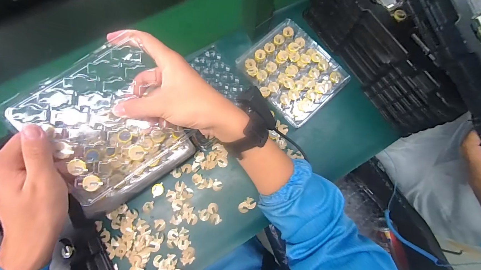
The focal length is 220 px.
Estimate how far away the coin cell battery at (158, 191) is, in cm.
37.7
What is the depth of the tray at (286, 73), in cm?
41.6
